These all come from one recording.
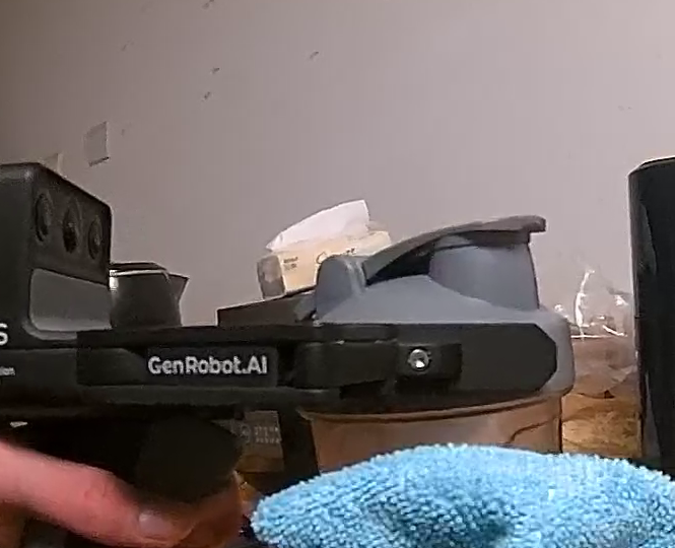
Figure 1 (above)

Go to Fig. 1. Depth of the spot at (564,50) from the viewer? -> Looking through the camera, the spot at (564,50) is about 107.6cm away.
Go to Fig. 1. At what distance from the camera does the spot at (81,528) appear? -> The spot at (81,528) is at a depth of 22.2cm.
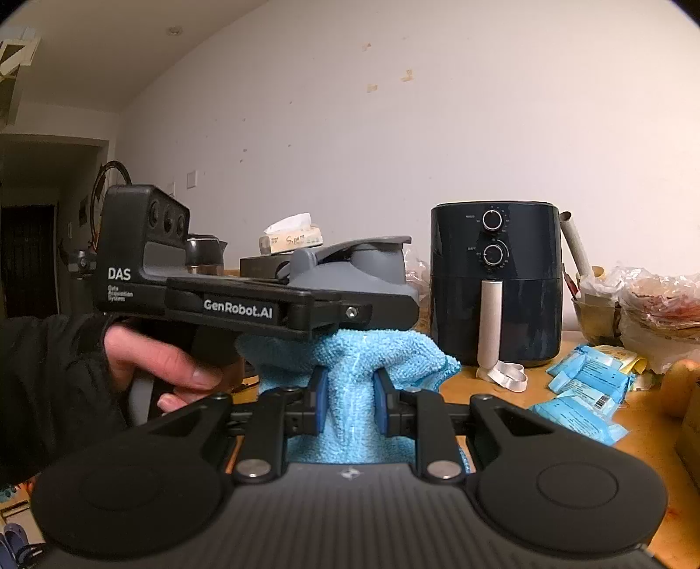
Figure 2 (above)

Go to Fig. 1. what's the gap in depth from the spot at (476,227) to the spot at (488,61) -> The depth of the spot at (488,61) minus the depth of the spot at (476,227) comes out to 92.9cm.
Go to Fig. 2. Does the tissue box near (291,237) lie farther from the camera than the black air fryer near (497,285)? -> yes
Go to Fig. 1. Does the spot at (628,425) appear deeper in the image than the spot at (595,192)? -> no
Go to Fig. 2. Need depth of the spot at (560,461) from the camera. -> The spot at (560,461) is at a depth of 4.9cm.
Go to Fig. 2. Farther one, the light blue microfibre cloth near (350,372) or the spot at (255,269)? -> Looking at the light blue microfibre cloth near (350,372) and the spot at (255,269), the one further back is the spot at (255,269).
